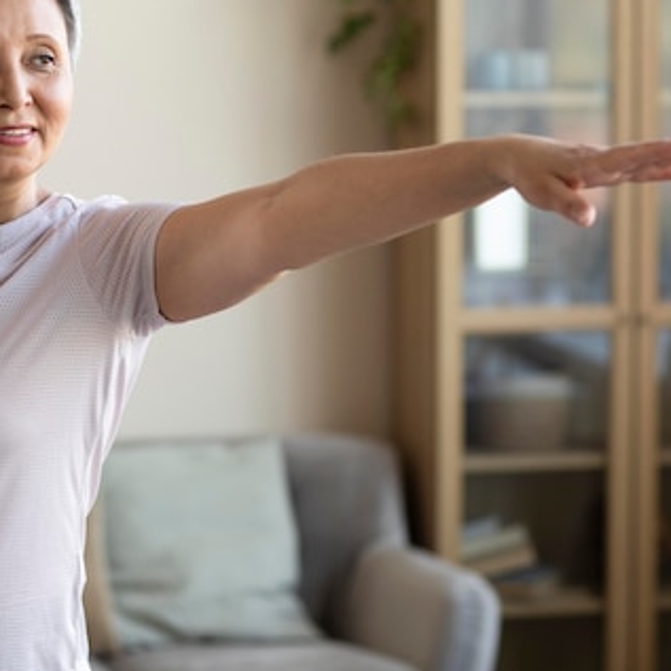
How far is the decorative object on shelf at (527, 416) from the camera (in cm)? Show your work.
Opposite edges: (466, 411), (570, 411)
Actual size ≈ 23.1 cm
Size in pixels = 570 − 466 = 104 px
Focal length ≈ 1970 px
Distance from the camera = focal length × actual size / size in pixels = 1970 × 23.1 / 104 = 437.6 cm
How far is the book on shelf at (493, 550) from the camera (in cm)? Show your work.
Opposite edges: (460, 549), (535, 549)
Actual size ≈ 16.6 cm
Size in pixels = 535 − 460 = 75 px
Distance from the camera = focal length × actual size / size in pixels = 1970 × 16.6 / 75 = 436.0 cm
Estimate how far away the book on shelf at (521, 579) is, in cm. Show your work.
Opposite edges: (498, 592), (560, 574)
Actual size ≈ 14.1 cm
Size in pixels = √((560 − 498)² + (592 − 574)²) = 65 px
Distance from the camera = focal length × actual size / size in pixels = 1970 × 14.1 / 65 = 427.3 cm
